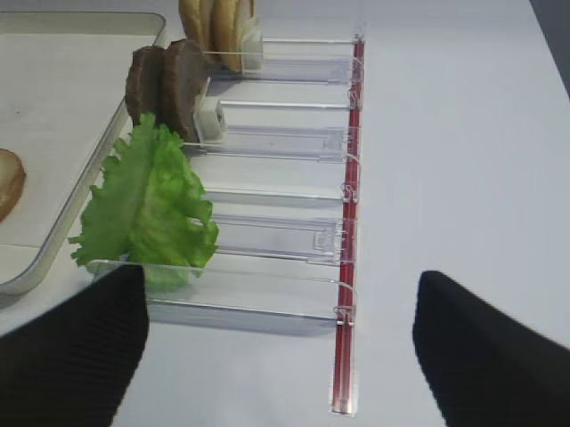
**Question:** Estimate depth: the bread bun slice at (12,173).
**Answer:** 15.0 in

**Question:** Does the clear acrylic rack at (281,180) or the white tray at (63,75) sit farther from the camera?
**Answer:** the white tray

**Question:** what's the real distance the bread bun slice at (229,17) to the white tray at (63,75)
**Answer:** 8.7 in

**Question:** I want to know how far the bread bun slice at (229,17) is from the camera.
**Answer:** 15.6 in

